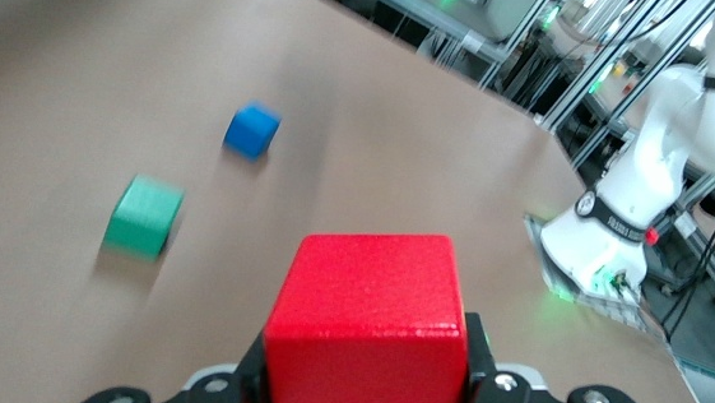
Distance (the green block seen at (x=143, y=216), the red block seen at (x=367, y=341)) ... 16.0 inches
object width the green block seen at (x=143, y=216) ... 1.9 inches
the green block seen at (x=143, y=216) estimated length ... 2.8 inches
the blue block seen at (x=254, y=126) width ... 2.2 inches
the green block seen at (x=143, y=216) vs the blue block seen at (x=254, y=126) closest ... The green block
